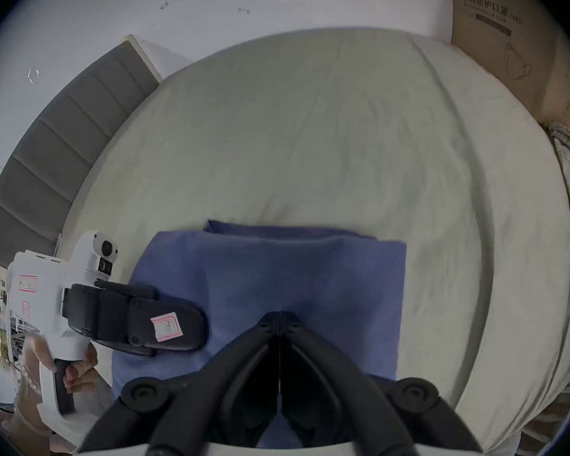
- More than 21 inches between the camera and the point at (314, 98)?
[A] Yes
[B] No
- B
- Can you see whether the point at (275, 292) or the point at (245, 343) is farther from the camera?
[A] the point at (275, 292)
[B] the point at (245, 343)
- A
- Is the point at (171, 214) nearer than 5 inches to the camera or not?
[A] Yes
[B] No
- B
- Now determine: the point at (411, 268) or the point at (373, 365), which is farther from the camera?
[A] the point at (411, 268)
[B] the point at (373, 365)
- A
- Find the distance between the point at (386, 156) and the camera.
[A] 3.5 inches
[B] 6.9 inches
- B
